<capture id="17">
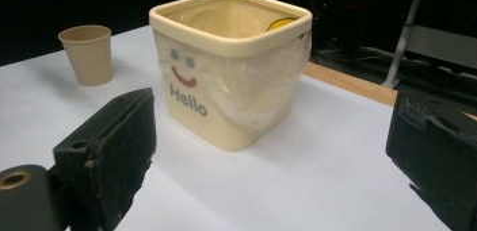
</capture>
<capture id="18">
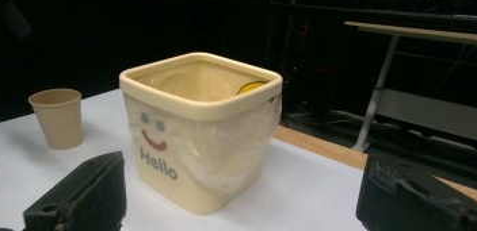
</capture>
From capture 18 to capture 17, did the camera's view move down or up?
down

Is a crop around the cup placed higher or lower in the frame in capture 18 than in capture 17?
lower

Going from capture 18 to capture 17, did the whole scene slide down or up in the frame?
up

